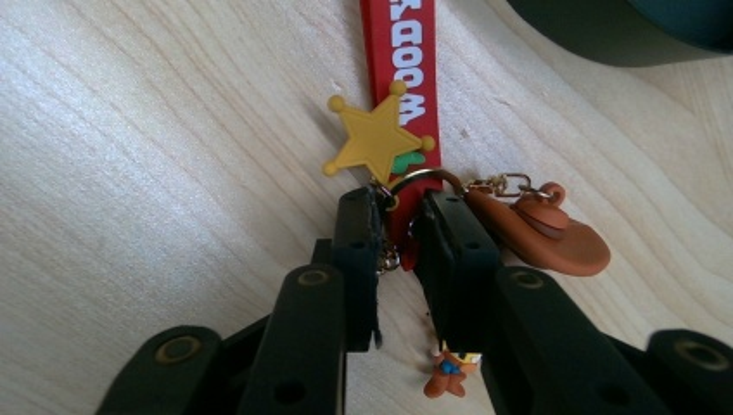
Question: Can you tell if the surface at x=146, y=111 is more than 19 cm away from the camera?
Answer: No

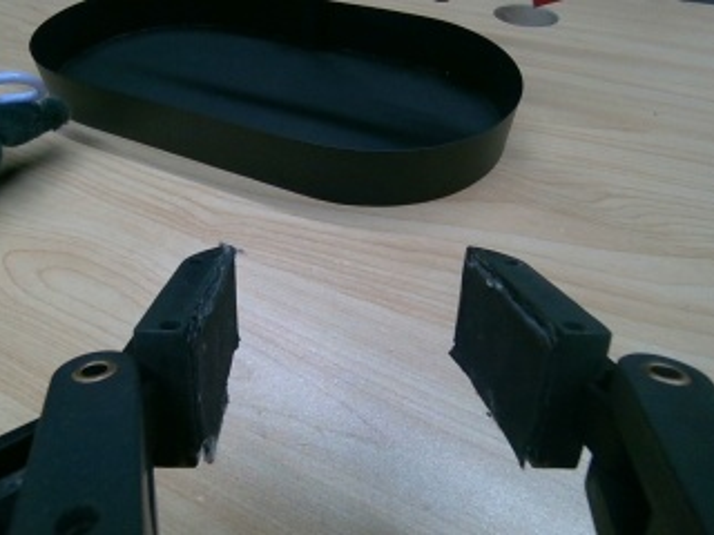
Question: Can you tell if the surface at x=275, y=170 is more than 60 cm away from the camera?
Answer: No

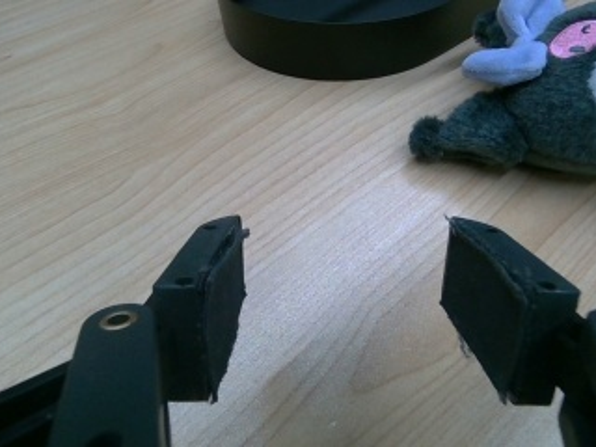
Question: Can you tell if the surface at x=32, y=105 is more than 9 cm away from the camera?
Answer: Yes

